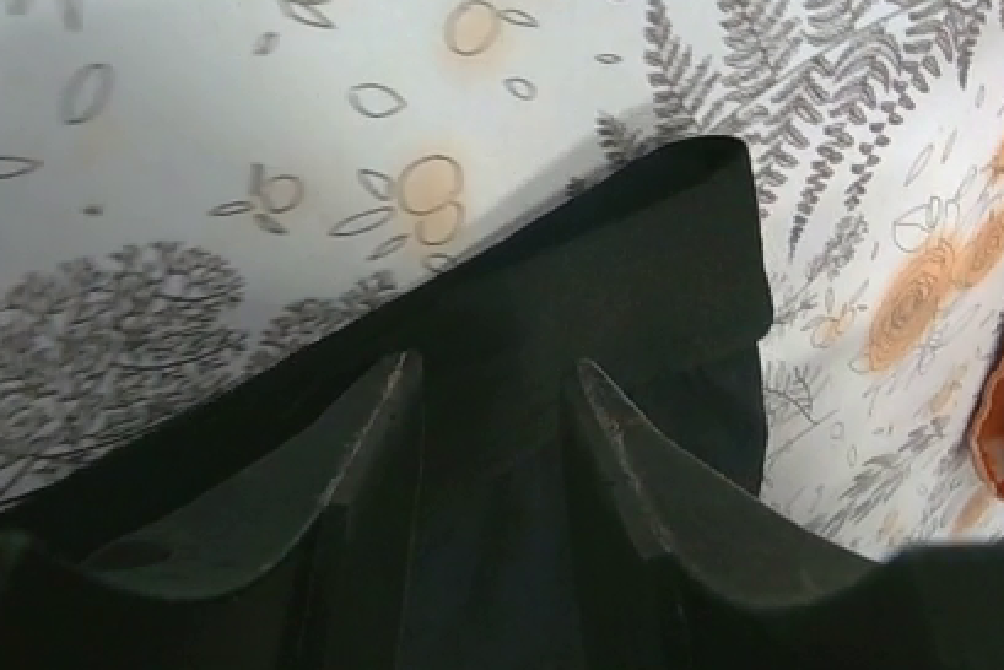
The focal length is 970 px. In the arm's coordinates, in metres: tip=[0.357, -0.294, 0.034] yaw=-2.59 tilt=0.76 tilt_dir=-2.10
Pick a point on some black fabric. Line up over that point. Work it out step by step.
Black fabric: pixel (639, 278)
Spot straight below the gripper: (453, 351)
Gap right in the image ~ 0.035 m
Gap up in the image ~ 0.003 m
Image right, in the arm's axes = (cos(yaw), sin(yaw)) = (cos(-2.59), sin(-2.59)) = (-0.852, -0.524)
Image up, in the arm's axes = (-sin(yaw), cos(yaw)) = (0.524, -0.852)
Move = gap right * image right + gap up * image up = 0.035 * (-0.852, -0.524) + 0.003 * (0.524, -0.852) = (-0.028, -0.021) m
Goal = tip + move = (0.357, -0.294) + (-0.028, -0.021) = (0.329, -0.315) m
Length of the move = sqrt((-0.028)**2 + (-0.021)**2) = 0.035 m
Lined up already (within 0.02 m)? 0.035 >= 0.02, so no
